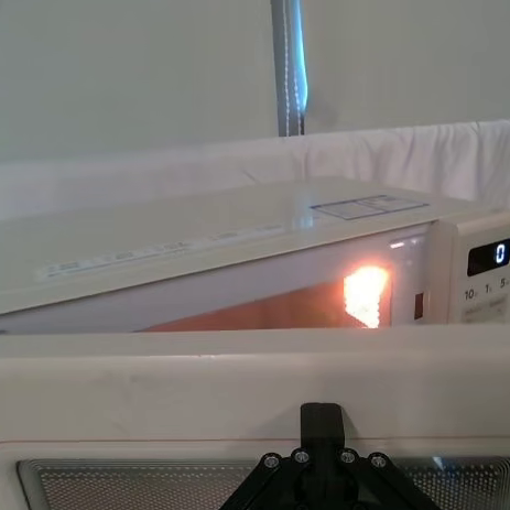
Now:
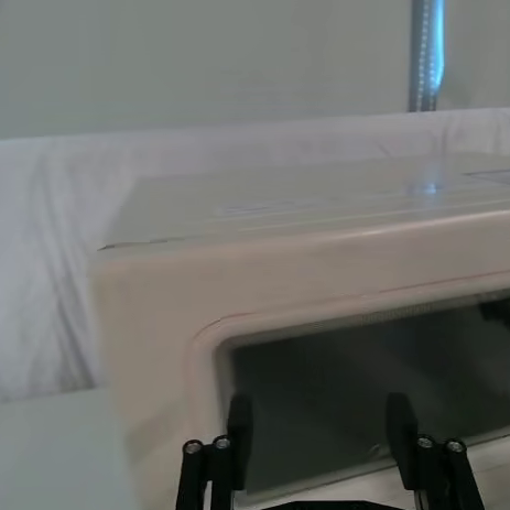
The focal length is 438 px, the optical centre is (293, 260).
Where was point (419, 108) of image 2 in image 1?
[288, 128]
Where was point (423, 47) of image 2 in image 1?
[287, 71]
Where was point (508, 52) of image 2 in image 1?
[366, 75]
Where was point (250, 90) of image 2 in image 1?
[113, 114]
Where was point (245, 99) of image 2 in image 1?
[108, 124]
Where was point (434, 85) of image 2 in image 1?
[300, 107]
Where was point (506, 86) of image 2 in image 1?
[367, 106]
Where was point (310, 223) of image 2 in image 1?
[135, 284]
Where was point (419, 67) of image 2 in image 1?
[285, 90]
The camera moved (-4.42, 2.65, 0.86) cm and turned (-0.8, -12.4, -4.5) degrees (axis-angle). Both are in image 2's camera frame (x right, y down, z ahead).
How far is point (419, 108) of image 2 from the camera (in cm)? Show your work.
Match in image 1: (288, 128)
Lens distortion: small
With the camera's turn undone = (288, 128) rotated by (0.8, 12.4, 4.5) degrees = (395, 122)
Disparity in x = 395 − 419 = -24 px
Pixels from centre = 395 − 293 = 102 px
Depth = (focal length × move right − pixels from centre × move ahead) / disparity = (438 × (-4.42) − 102 × 0.86) / (-24) = (-1935.96 − 87.72) / (-24) = -2023.68 / (-24) = 84.3 cm
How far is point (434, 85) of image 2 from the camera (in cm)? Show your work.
Match in image 1: (300, 107)
Lens distortion: small
With the camera's turn undone = (300, 107) rotated by (0.8, 12.4, 4.5) degrees = (410, 100)
Disparity in x = 410 − 434 = -24 px
Pixels from centre = 410 − 293 = 117 px
Depth = (focal length × move right − pixels from centre × move ahead) / disparity = (438 × (-4.42) − 117 × 0.86) / (-24) = (-1935.96 − 100.62) / (-24) = -2036.58 / (-24) = 84.9 cm
